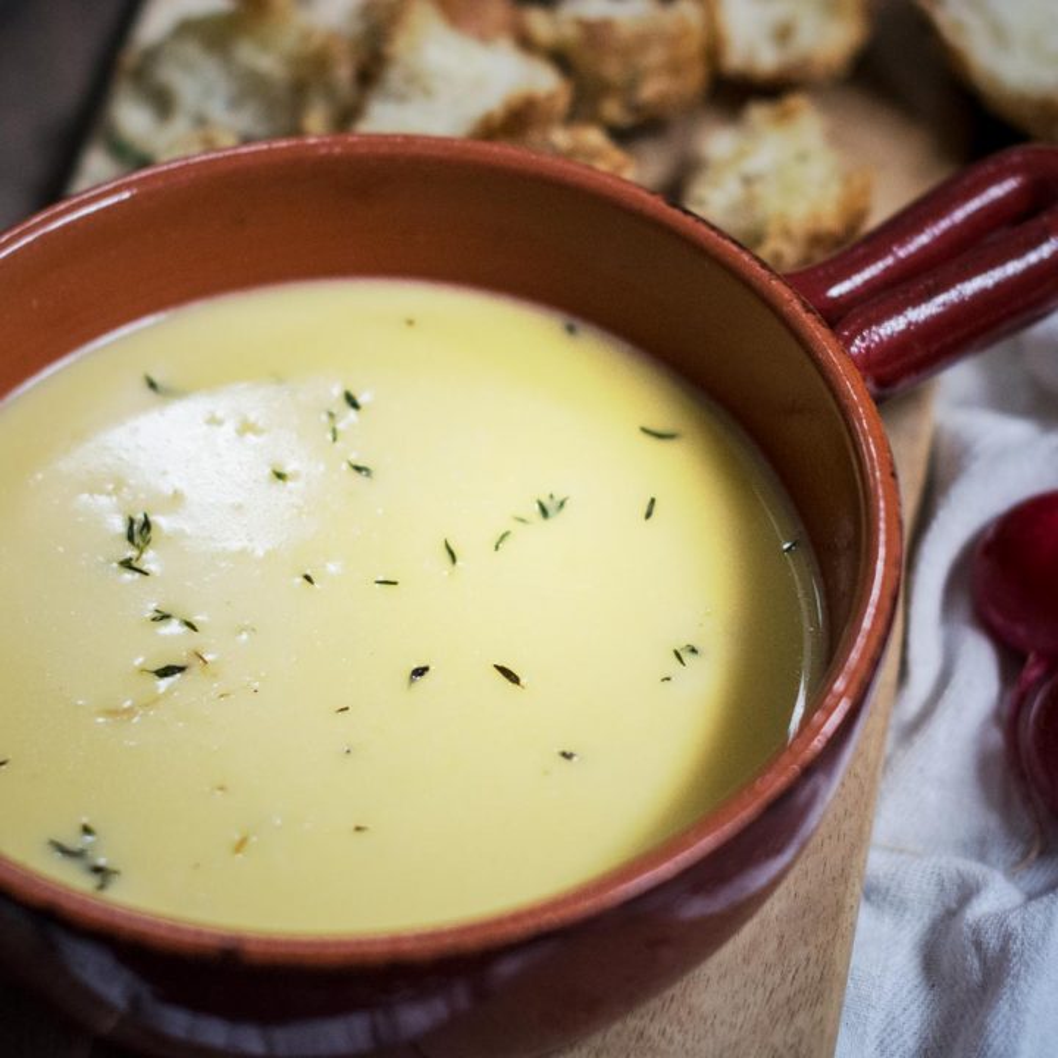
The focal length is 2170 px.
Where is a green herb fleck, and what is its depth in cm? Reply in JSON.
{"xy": [83, 857], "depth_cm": 37.4}
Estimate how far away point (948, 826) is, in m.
0.44
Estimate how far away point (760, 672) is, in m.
0.40
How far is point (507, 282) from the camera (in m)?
0.47
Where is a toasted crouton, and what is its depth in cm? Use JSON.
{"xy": [779, 184], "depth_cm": 52.2}
